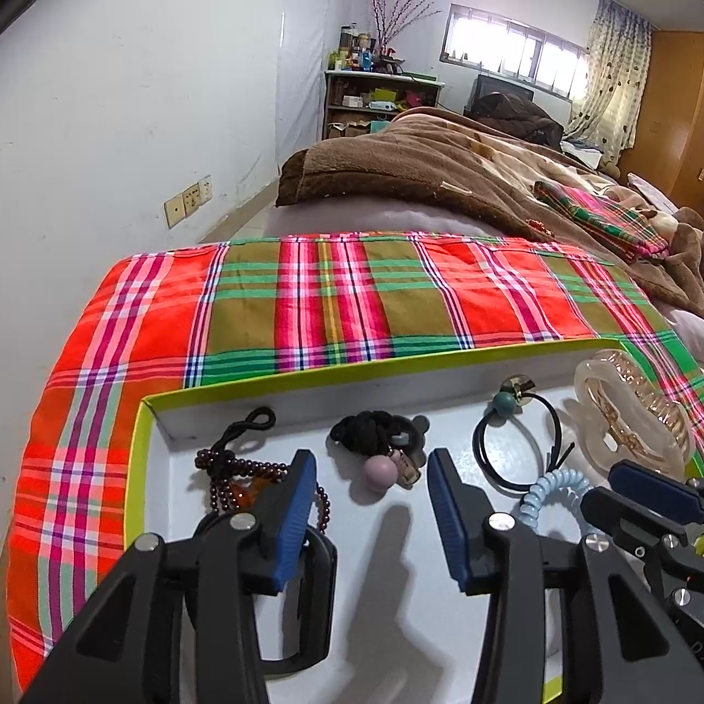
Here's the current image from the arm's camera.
### Which way, left or right in the camera's view, would the pink bead at [382, 473] move if kicked on the side turned away from the teal bead at [505, 402]?
right

### Suppose the teal bead at [505, 402] gets bumped rightward in the photo. Does that move it toward the centre?
no

### If a pan meant to centre the plaid cloth at [213, 314] went the right way but far too far, which edge of the view would the plaid cloth at [213, 314] drift toward, left or right?
right

